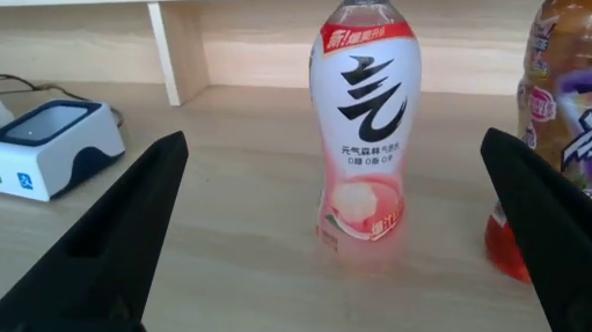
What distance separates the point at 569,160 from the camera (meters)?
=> 0.200
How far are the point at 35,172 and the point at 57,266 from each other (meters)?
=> 0.365
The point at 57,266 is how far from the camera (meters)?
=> 0.072
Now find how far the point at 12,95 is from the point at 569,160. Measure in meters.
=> 0.875
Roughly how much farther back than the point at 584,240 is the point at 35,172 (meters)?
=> 0.297
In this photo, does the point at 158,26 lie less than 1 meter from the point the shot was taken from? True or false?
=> true
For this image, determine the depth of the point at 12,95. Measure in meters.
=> 0.726
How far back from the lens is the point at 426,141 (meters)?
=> 0.447
